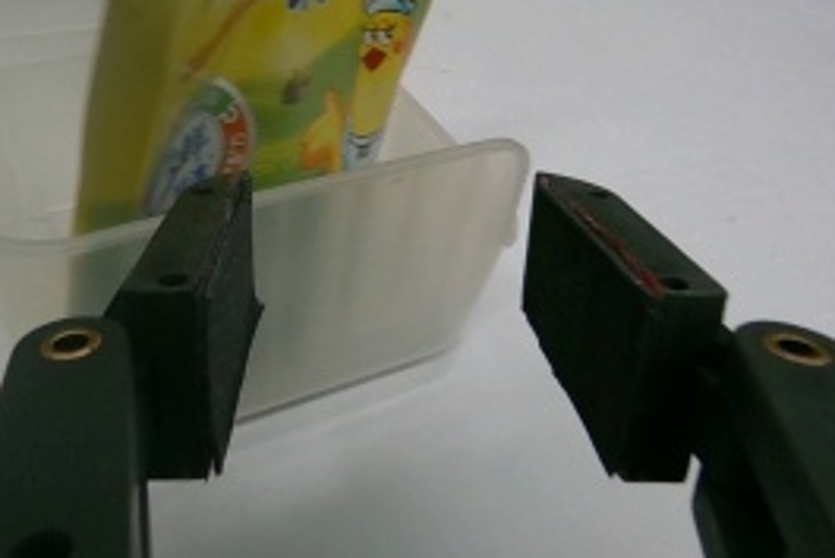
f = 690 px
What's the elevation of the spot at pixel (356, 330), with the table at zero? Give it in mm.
It's 33 millimetres up.
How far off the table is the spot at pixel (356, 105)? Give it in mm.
It's 77 millimetres up.
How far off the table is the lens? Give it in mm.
It's 180 millimetres up.
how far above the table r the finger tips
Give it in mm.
I'd estimate 103 millimetres.
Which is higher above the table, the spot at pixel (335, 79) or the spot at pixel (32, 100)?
It's the spot at pixel (335, 79).
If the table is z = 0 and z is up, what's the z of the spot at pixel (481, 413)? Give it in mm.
Its height is 0 millimetres.
